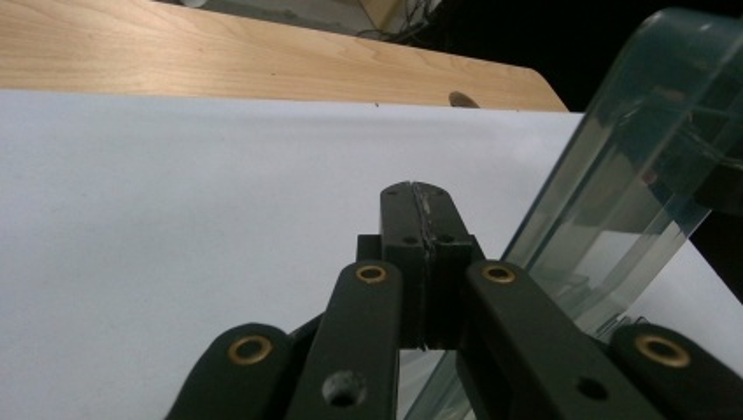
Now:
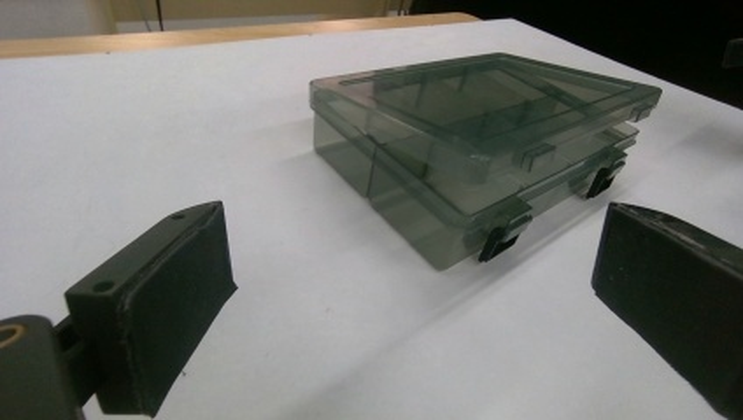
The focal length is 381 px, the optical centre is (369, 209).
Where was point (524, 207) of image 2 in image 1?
out of view
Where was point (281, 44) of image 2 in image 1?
[331, 123]
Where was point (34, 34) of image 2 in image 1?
out of view
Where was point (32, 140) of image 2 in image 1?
out of view
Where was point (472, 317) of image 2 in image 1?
out of view
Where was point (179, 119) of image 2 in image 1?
[109, 402]
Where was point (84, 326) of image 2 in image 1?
on the gripper
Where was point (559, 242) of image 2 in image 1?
out of view
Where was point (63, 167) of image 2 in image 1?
out of view
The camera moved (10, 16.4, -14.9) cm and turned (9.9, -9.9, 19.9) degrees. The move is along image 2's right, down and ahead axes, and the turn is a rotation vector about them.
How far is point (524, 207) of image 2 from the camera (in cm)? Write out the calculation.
Same point in image 1: out of view, so can't triangulate
Estimated depth ~ 19.3 cm
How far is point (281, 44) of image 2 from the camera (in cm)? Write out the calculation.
Same point in image 1: (331, 123)
Lens distortion: small
Without the rotation = (331, 123) rotated by (-9.9, 9.9, -19.9) degrees = (381, 196)
Parallax in y = 196 - 44 = 152 px
Pixels from centre = 196 - 209 = -13 px
Depth = (focal length * move down - pixels from centre * move ahead) / parallax = (381 * 16.4 - (-13) * (-14.9)) / 152 = (6248.4 - 193.7) / 152 = 6054.7 / 152 = 39.8 cm
